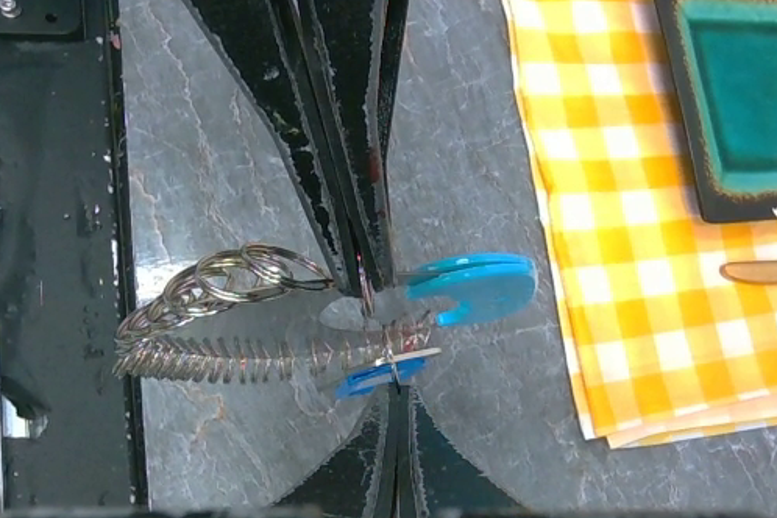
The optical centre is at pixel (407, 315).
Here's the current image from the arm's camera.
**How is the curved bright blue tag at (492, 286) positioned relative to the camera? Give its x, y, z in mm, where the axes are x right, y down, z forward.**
(23, -8, 163)

